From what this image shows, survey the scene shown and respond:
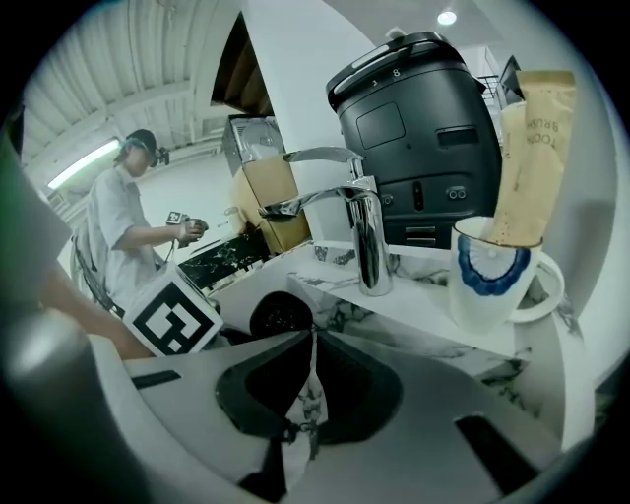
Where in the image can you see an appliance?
(413, 127)

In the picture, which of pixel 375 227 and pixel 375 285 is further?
pixel 375 285

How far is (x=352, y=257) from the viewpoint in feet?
0.86

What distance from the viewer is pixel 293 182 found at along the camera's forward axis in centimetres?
67.9

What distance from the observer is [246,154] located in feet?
3.78

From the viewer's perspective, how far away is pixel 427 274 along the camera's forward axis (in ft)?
0.55

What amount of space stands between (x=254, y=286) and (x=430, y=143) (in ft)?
1.90

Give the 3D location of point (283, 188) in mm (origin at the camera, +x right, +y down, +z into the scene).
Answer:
(-154, -313, 653)

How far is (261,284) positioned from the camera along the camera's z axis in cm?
29.6

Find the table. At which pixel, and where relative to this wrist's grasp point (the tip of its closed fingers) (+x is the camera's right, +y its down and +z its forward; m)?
[424, 313], offset (0.127, 0.011, 0.030)

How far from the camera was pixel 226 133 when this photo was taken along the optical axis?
1.13 meters

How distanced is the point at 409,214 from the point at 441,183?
136mm

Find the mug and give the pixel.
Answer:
[491, 281]

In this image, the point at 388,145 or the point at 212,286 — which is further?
the point at 212,286

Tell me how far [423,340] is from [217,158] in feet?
12.10

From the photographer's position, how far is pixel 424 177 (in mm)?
348

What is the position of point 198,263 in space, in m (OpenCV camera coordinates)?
(-0.504, 0.035, 0.539)

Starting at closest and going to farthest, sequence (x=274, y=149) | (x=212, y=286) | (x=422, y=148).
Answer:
(x=422, y=148)
(x=212, y=286)
(x=274, y=149)

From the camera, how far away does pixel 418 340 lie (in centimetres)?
12.5

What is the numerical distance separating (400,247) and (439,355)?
153 mm
